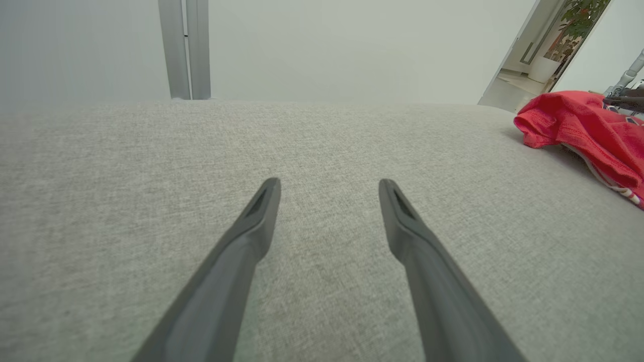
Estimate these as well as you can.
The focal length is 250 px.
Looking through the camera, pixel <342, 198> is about 14.3 centimeters away.
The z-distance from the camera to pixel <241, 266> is 6.9 centimeters.
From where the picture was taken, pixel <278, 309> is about 8.8 centimeters away.
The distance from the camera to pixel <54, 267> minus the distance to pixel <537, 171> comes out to -15.4 centimeters.
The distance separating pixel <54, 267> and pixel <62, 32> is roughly 47.9 centimeters.
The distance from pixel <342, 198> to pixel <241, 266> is 8.2 centimeters.
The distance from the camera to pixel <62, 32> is 35.4 centimeters.
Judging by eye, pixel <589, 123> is 26.7 centimeters from the camera.
